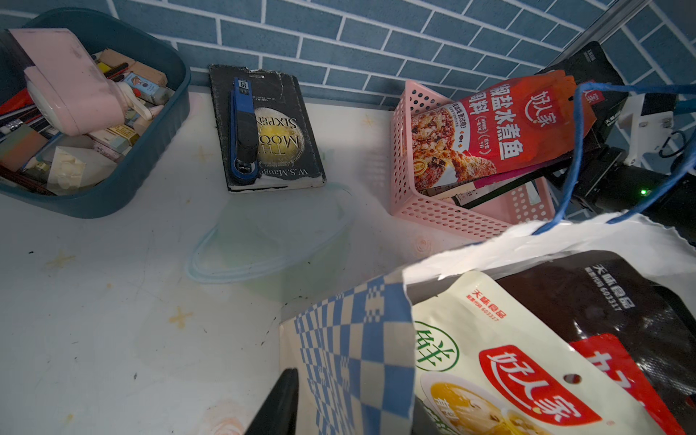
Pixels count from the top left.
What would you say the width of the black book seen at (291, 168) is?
Something like 14.7 centimetres.
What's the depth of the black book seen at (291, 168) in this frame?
Looks like 37.9 centimetres.
